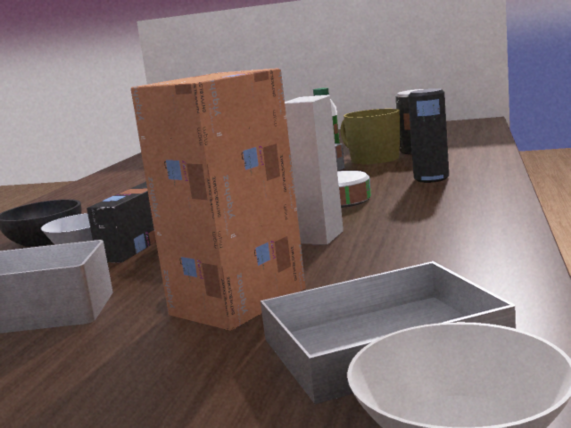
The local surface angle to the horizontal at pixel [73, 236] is 62°.
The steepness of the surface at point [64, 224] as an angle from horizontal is 62°.
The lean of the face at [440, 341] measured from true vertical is 30°.
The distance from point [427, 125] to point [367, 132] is 0.204 m.
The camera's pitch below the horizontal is 15°.
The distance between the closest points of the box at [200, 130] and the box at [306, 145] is 0.113 m.
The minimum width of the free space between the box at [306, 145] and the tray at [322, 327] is 0.205 m.
